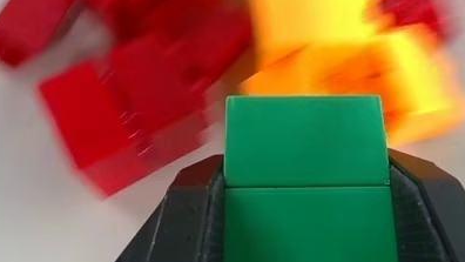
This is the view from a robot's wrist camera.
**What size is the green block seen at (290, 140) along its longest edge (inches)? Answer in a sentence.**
The length of the green block seen at (290, 140) is about 1.2 inches.

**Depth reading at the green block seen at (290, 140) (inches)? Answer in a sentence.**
Measured from the camera, the green block seen at (290, 140) is 3.6 inches away.

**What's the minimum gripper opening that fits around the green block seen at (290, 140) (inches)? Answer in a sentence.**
The physical width of the green block seen at (290, 140) comes out to 0.7 inches.

